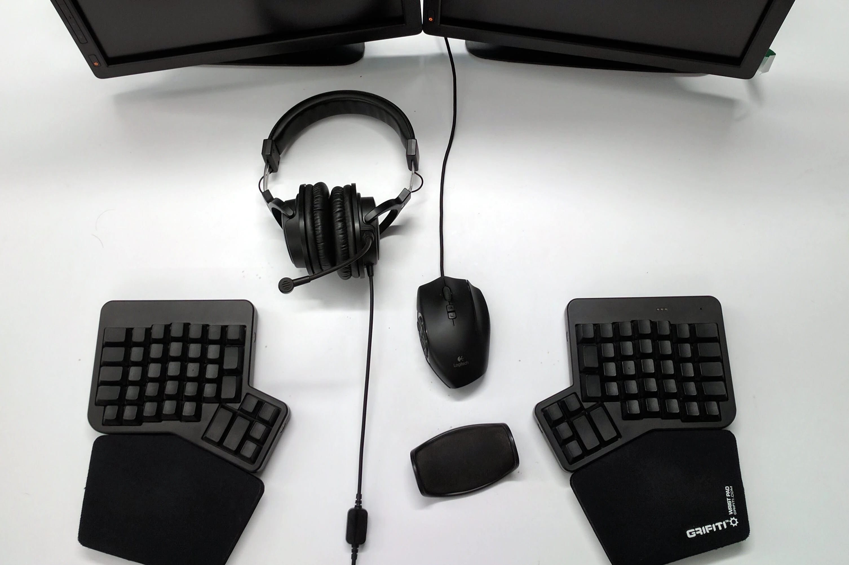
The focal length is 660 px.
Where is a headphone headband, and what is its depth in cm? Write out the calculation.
Position in the image: (337, 109)
Endpoints: (272, 127), (405, 117)
Size in the image = √((405 - 272)² + (127 - 117)²) = 133 px
Actual size ≈ 15.4 cm
Depth = focal length × actual size / size in the image = 660 × 15.4 / 133 = 76.4 cm
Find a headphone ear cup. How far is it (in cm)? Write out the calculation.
Position in the image: (341, 229)
Endpoints: (337, 186), (345, 279)
Size in the image = √((345 - 337)² + (279 - 186)²) = 93 px
Actual size ≈ 9.6 cm
Depth = focal length × actual size / size in the image = 660 × 9.6 / 93 = 68.1 cm
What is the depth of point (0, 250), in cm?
76.0
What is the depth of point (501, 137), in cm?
79.5
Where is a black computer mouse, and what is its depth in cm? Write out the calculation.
Position in the image: (453, 330)
Endpoints: (443, 277), (464, 386)
Size in the image = √((464 - 443)² + (386 - 277)²) = 111 px
Actual size ≈ 11.4 cm
Depth = focal length × actual size / size in the image = 660 × 11.4 / 111 = 67.8 cm
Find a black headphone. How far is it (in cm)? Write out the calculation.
Position in the image: (336, 209)
Endpoints: (323, 275), (346, 90)
Size in the image = √((346 - 323)² + (275 - 90)²) = 186 px
Actual size ≈ 19.3 cm
Depth = focal length × actual size / size in the image = 660 × 19.3 / 186 = 68.5 cm
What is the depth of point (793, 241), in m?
0.75
